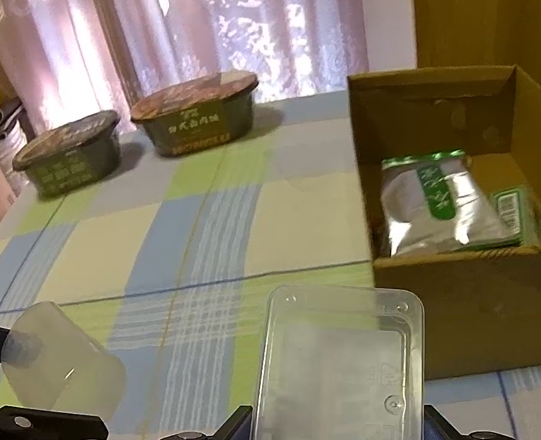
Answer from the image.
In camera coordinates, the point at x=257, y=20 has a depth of 60.3 inches.
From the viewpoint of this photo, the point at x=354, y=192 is 21.4 inches away.
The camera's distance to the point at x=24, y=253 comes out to 24.6 inches.
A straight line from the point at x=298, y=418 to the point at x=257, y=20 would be 63.5 inches long.
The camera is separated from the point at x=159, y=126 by 26.7 inches.
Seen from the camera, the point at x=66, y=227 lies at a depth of 25.4 inches.
